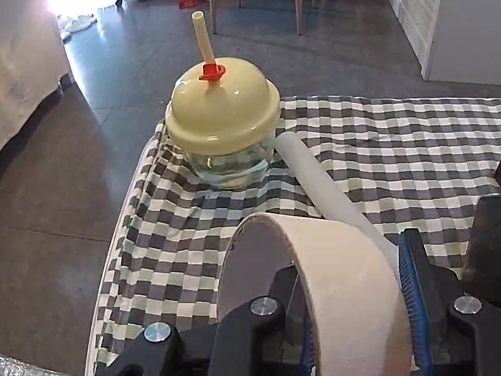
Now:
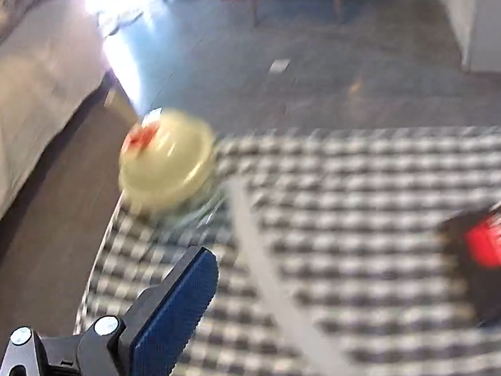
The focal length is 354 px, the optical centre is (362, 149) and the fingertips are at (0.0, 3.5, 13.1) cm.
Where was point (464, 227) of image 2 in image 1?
out of view
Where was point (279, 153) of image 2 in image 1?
[328, 113]
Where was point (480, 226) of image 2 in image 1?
out of view
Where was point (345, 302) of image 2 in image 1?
[434, 236]
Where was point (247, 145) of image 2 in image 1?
[293, 106]
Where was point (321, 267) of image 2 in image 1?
[403, 208]
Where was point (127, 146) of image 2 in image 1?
[190, 85]
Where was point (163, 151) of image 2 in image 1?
[233, 89]
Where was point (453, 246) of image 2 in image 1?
out of view
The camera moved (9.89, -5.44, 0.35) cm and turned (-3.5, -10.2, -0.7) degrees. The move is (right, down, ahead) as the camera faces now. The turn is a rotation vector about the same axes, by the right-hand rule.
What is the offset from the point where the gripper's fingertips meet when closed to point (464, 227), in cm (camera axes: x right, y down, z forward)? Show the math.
Same point in image 1: out of view, so can't triangulate
Estimated depth ≈ 22.8 cm
Right of the camera ≈ 6.9 cm
Down from the camera ≈ 5.3 cm
Offset = (right, down, depth) − fingertips = (6.9, 5.3, 22.8) − (0.0, 3.5, 13.1) = (6.9, 1.8, 9.7) cm
Between the fingers? no
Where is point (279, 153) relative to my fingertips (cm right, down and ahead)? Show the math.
Same point in image 1: (328, 113)
Lens distortion: small
Corrected for the turn = (328, 113) rotated by (3.5, 10.2, 0.7) degrees = (392, 91)
Shift in x = 392 − 279 = 113 px
Pixels from centre = 392 − 362 = 30 px
Depth = (focal length × move right − pixels from centre × move ahead) / shift = (354 × 9.89 − 30 × 0.35) / 113 = (3501.06 − 10.5) / 113 = 3490.56 / 113 = 30.9 cm
Right of the camera ≈ -7.4 cm
Down from the camera ≈ 0.4 cm
Offset = (right, down, depth) − fingertips = (-7.4, 0.4, 30.9) − (0.0, 3.5, 13.1) = (-7.4, -3.1, 17.8) cm
Between the fingers? no
